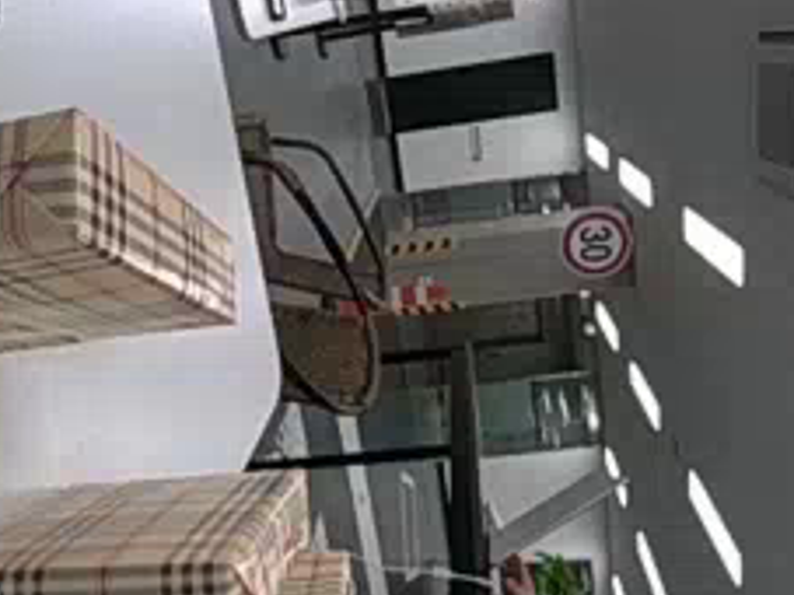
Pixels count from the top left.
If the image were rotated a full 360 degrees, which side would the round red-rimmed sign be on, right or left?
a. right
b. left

a

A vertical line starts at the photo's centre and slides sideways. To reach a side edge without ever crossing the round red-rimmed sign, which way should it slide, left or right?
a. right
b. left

b

